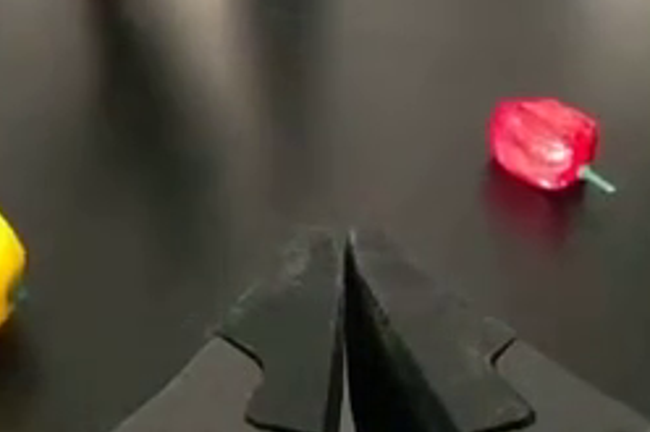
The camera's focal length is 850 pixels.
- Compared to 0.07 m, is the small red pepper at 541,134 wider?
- no
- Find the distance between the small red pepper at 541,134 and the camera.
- 0.287 m
